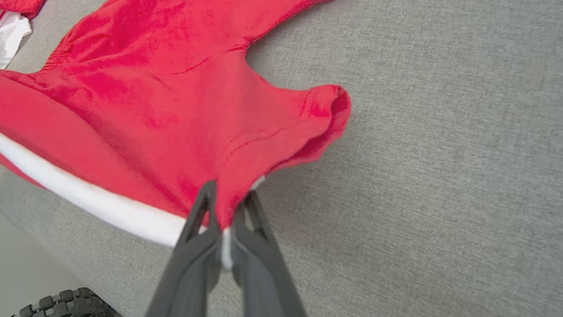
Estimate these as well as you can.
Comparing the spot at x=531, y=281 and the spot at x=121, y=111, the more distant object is the spot at x=121, y=111.
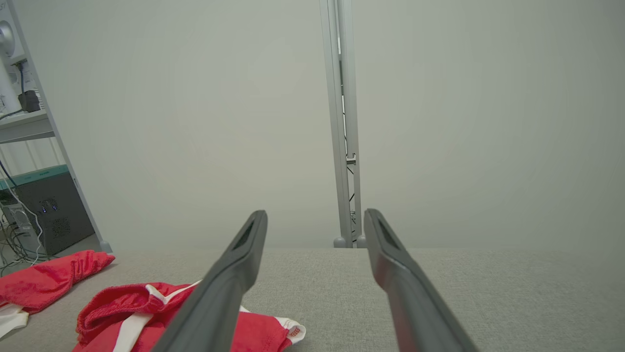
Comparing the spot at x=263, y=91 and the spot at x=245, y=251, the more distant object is the spot at x=263, y=91.
